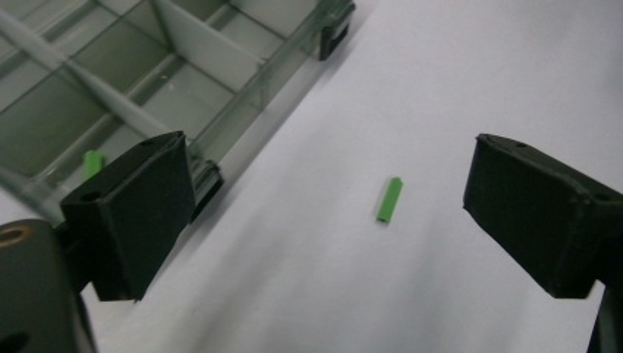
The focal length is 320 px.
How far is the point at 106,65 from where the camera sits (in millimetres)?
145

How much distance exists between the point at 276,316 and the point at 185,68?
14.0 cm

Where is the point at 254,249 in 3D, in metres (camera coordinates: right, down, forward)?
(-0.027, 0.035, 0.152)

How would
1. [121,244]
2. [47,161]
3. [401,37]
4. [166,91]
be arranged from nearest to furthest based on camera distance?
[121,244], [47,161], [166,91], [401,37]

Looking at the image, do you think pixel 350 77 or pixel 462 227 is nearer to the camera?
pixel 462 227

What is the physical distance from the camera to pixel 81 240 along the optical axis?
0.06m

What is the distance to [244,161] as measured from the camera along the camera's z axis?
165 millimetres

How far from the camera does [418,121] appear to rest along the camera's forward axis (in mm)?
187

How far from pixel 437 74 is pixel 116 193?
194mm

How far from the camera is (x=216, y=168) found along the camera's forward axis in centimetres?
13.6

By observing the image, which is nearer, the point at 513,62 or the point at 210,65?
the point at 210,65

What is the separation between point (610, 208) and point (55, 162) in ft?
0.66

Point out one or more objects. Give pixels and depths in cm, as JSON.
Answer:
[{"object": "box", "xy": [221, 44], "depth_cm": 14.4}]

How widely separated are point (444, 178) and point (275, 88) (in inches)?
4.13

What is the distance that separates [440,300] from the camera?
15.6 centimetres

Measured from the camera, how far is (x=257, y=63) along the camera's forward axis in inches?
5.48

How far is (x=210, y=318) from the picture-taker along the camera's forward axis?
0.14 meters

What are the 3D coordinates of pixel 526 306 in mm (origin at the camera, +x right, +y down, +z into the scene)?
(109, 66, 160)
